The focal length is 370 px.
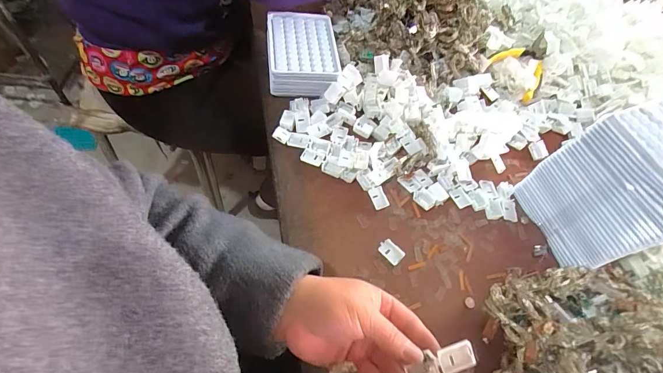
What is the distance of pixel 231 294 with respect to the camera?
30.0 cm

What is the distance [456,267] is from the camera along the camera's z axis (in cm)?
43.1

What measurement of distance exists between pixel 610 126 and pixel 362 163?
0.859 ft

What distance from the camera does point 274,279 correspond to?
0.30m

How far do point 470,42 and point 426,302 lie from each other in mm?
417

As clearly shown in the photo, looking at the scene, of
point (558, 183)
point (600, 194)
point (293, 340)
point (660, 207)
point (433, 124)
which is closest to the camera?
point (293, 340)

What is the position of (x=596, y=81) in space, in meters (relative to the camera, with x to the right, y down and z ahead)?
(0.443, -0.176, 0.613)

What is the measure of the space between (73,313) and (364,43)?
527mm

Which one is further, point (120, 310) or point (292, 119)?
point (292, 119)

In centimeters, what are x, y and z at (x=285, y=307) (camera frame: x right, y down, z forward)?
(-3.7, 9.6, 29.0)

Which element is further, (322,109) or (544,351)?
(322,109)

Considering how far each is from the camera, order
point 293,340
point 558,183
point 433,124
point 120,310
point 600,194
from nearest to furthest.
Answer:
point 120,310, point 293,340, point 600,194, point 558,183, point 433,124

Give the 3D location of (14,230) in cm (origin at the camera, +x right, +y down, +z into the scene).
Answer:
(-16.3, 2.2, 18.7)

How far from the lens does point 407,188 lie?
0.47 m

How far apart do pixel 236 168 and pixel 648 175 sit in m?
1.15

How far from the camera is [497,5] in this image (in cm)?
67.2

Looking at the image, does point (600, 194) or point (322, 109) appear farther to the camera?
point (322, 109)

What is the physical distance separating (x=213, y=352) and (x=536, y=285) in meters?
0.35

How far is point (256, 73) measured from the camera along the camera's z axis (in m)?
0.71

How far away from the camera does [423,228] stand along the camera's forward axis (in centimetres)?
45.0

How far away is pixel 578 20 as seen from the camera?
2.198 ft

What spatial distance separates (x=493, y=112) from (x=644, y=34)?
1.256 feet

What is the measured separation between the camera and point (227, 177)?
129.3 centimetres
